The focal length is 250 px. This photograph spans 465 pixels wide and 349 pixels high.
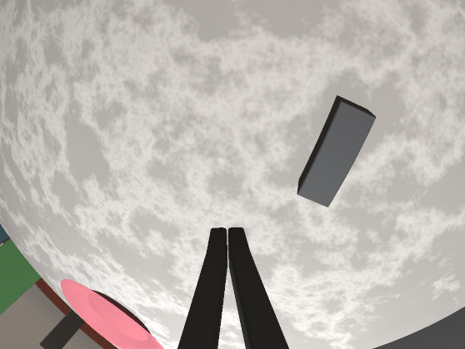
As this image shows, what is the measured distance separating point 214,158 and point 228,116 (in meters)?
0.027

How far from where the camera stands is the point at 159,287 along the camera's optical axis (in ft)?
0.731

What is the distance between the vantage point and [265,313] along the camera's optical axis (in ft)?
0.313

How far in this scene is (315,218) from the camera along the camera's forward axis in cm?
14.1

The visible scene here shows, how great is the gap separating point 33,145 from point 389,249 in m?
0.319

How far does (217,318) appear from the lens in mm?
94

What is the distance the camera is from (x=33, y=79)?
16.3 cm

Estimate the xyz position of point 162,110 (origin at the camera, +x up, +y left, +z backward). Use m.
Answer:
(0.037, 0.041, -0.139)

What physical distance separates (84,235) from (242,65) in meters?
0.230

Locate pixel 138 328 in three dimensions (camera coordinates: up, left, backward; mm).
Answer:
(-220, 129, -292)

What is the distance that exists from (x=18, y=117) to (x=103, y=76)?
151 millimetres

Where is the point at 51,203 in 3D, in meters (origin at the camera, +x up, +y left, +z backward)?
(-0.036, 0.202, -0.230)

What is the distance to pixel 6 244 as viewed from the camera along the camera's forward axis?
173.3cm

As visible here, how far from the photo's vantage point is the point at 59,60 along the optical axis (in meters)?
0.146

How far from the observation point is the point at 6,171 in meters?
0.252

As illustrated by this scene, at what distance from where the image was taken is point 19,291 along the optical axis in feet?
5.282
